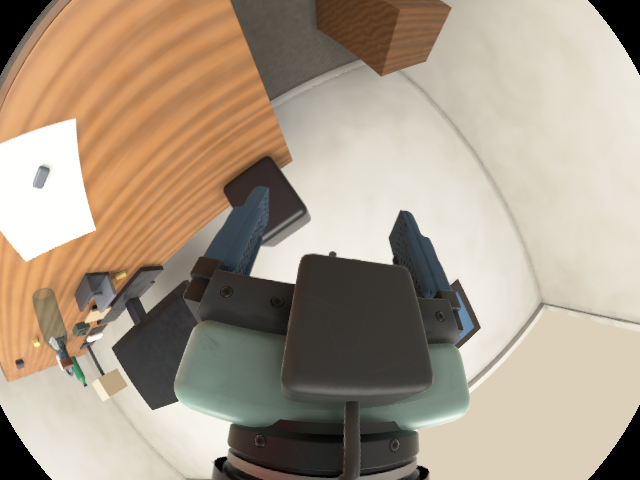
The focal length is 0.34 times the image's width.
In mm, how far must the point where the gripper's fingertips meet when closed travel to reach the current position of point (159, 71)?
322

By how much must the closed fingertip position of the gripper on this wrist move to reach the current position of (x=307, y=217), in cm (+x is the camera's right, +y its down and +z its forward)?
(-4.7, -4.8, 48.4)

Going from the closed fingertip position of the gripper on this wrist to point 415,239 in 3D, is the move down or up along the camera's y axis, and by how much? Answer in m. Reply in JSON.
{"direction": "down", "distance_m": 0.019}

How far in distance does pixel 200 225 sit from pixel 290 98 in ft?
3.660

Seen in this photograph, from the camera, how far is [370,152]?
1.241 metres

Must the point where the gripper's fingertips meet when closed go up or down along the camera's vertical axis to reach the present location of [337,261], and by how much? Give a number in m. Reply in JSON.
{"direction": "down", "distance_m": 0.025}

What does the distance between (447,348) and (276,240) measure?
619 mm

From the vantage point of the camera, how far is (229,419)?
3.9 cm

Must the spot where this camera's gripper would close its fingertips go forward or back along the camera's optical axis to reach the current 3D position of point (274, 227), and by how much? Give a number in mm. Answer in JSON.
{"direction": "forward", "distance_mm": 413}

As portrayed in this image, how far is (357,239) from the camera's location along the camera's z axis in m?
1.217

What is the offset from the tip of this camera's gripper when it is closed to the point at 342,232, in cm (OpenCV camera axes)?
(11.8, -2.3, 106.5)

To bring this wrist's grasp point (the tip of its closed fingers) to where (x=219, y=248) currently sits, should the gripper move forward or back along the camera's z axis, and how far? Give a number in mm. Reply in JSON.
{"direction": "back", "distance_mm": 63}

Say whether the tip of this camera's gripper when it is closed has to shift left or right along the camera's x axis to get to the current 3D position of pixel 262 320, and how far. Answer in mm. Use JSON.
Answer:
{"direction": "left", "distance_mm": 27}

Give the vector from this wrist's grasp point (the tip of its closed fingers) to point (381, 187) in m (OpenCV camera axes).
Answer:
(0.355, -0.292, 1.071)

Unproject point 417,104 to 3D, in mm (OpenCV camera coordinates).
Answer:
(707, -982, 1250)

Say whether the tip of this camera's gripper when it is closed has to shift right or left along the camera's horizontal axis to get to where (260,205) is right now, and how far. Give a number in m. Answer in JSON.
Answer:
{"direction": "left", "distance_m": 0.046}

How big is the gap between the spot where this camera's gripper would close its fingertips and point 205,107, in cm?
34.3

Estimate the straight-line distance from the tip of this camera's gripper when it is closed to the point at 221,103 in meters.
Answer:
0.347

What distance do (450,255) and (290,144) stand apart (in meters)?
1.223

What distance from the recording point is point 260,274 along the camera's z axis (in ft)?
4.024
